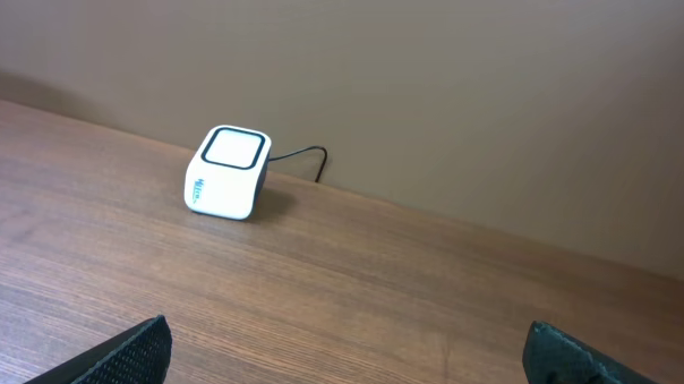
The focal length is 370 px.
Input: How far sideways must you move the gripper to be aligned with the white barcode scanner at pixel <229, 163> in millimeters? Reply in plain English.
Output: The left-right offset of the white barcode scanner at pixel <229, 163> with respect to the end effector is 155 millimeters left.
Input: How deep is the white barcode scanner at pixel <229, 163> relative to the fingertips, in the gripper's pointing direction in millimeters? Reply in plain English.
Output: Projected onto the approach axis, the distance from the fingertips to the white barcode scanner at pixel <229, 163> comes to 377 millimeters.
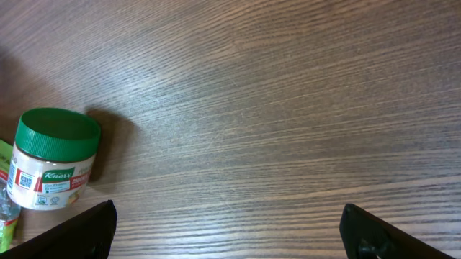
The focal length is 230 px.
Input: How far sideways must you move the gripper to be aligned with the green lid at pixel <58, 134> in millimeters? Reply in plain English.
Output: The left-right offset of the green lid at pixel <58, 134> with respect to the end effector is 150 millimeters left.
Input: How deep is the green lid at pixel <58, 134> relative to the fingertips, in the gripper's pointing direction in millimeters? Reply in plain English.
Output: Projected onto the approach axis, the distance from the fingertips to the green lid at pixel <58, 134> comes to 110 millimeters.
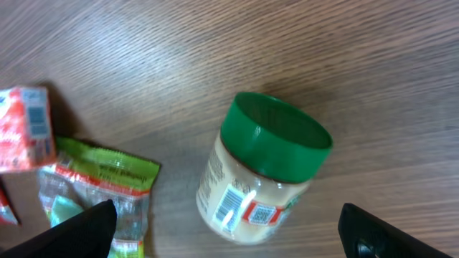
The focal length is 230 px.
Input: How far sideways must you move the gripper to be aligned with the green lid at pixel <275, 139> in millimeters? Reply in plain English.
Output: The left-right offset of the green lid at pixel <275, 139> with respect to the end effector is 24 millimeters right.
Input: How deep is the green lid at pixel <275, 139> relative to the fingertips, in the gripper's pointing direction in millimeters? Reply in plain English.
Output: Projected onto the approach axis, the distance from the fingertips to the green lid at pixel <275, 139> comes to 31 millimeters.
